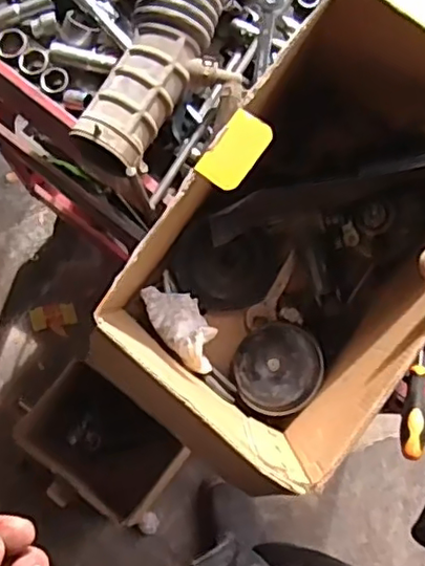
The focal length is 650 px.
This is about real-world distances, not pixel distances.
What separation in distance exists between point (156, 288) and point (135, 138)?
14.1 centimetres

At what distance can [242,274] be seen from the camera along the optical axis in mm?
611

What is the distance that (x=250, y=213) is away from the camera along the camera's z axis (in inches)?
22.52

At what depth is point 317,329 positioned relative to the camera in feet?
1.991

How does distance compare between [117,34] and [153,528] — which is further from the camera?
[153,528]

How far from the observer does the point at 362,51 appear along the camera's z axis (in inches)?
19.74

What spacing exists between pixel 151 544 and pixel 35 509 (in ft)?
0.809

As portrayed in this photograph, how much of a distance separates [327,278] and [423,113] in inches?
6.41

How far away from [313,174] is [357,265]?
10.0 centimetres

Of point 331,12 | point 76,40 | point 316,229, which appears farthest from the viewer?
point 76,40

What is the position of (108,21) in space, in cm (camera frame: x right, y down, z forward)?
(-11.7, -29.5, 71.4)

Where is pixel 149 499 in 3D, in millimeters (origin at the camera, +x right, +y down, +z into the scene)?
(-112, 382, 1180)

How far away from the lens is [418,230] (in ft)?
1.948

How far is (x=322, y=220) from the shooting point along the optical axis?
0.576m

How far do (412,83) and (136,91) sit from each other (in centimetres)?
24.8

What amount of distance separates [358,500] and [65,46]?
1.070 meters

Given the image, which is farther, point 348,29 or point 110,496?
point 110,496

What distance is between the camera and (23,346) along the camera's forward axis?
4.593 ft

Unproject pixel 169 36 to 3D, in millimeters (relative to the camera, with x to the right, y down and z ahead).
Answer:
(-41, -237, 612)

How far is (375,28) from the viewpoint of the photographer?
1.532 ft

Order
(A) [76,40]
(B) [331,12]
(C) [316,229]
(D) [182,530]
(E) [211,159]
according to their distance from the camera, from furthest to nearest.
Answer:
(D) [182,530] → (A) [76,40] → (C) [316,229] → (B) [331,12] → (E) [211,159]

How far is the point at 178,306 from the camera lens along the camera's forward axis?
0.577 meters
